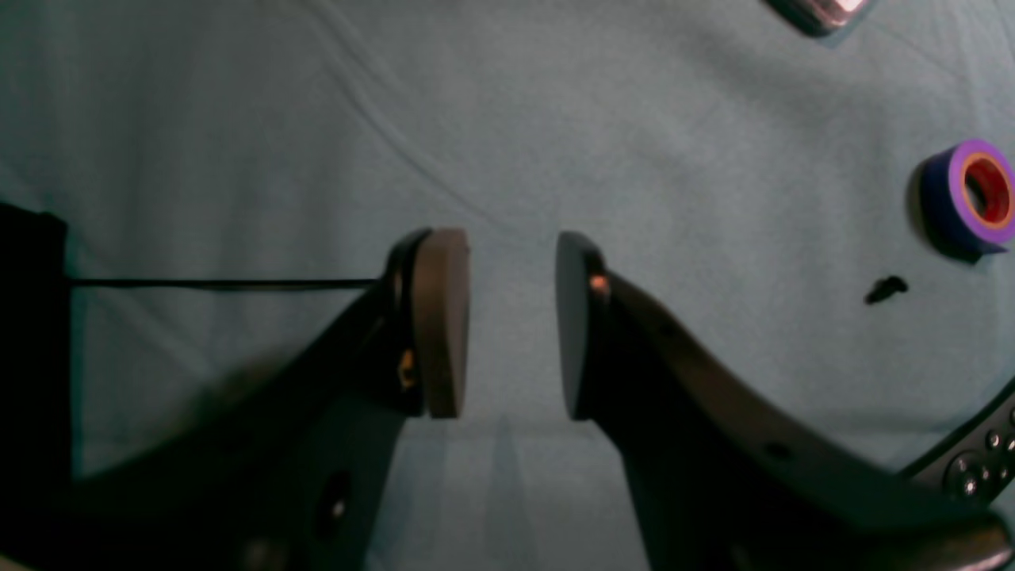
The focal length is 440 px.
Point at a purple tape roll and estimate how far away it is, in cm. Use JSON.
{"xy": [970, 165], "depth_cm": 20.3}
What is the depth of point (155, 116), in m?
0.187
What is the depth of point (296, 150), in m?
0.191
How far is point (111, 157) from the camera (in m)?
0.183
